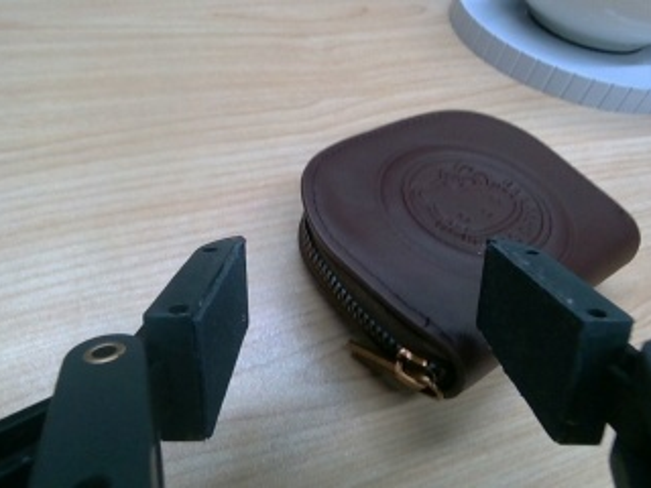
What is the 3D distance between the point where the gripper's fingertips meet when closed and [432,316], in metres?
0.023

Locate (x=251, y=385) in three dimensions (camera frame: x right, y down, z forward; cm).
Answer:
(-2.2, 4.1, 12.8)

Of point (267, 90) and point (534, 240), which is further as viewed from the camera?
point (267, 90)

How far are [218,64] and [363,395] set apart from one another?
0.589 ft

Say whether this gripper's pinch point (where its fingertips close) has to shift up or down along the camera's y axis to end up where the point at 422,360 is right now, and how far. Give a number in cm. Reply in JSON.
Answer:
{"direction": "down", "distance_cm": 2.4}

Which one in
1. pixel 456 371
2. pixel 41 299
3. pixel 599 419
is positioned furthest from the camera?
pixel 41 299

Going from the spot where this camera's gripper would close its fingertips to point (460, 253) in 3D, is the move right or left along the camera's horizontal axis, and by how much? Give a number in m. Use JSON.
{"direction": "right", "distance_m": 0.031}

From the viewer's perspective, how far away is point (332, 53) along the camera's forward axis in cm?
24.6

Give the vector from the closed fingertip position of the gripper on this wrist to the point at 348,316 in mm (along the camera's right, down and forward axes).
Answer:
(-2, 15, 19)

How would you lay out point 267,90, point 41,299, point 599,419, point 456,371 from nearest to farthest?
point 599,419 < point 456,371 < point 41,299 < point 267,90

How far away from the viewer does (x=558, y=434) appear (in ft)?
0.243

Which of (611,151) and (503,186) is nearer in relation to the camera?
(503,186)

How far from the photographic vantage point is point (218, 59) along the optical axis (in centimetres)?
22.8

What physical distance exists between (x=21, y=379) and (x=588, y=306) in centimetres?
13.9

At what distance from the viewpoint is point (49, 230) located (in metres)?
0.151

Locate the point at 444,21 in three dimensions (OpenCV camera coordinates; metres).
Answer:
(0.078, -0.146, 0.288)

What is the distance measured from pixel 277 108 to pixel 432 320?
5.31 inches

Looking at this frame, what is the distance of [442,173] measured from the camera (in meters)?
0.151

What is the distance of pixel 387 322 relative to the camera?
119mm

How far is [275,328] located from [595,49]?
253 mm

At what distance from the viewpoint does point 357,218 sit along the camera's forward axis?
13.2 cm

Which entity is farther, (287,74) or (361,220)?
(287,74)

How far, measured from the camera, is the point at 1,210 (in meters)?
0.154

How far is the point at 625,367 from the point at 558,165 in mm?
118

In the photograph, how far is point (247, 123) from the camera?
199 mm

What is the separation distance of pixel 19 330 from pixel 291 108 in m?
0.143

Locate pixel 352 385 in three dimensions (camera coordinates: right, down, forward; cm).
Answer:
(0.8, 4.2, 13.2)
